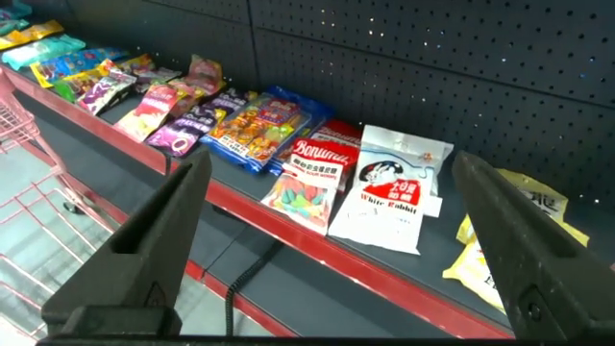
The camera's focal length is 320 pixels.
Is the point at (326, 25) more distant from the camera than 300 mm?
yes
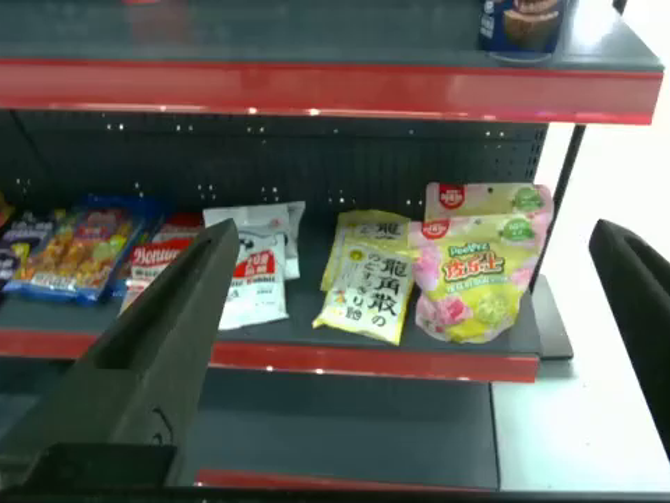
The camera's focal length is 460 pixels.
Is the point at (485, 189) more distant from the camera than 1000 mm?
no
